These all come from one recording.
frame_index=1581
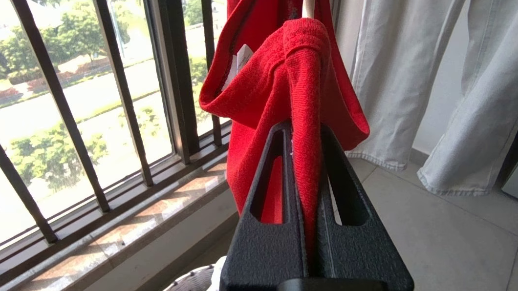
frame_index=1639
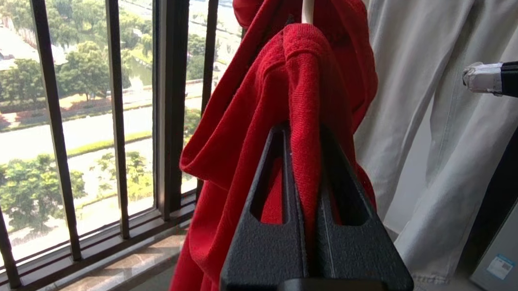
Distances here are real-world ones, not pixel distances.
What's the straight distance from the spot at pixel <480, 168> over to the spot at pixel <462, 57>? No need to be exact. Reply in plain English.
~9 in
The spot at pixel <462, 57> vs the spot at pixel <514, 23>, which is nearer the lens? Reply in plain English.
That would be the spot at pixel <514, 23>.
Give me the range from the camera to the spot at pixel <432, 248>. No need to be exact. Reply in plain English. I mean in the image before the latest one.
I'd say 44 in.
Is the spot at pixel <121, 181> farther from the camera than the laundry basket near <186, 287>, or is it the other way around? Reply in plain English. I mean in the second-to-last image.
The spot at pixel <121, 181> is farther.
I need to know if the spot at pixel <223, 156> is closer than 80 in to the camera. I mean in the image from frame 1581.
yes
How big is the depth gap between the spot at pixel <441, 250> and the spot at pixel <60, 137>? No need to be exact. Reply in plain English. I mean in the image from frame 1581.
15 in behind.
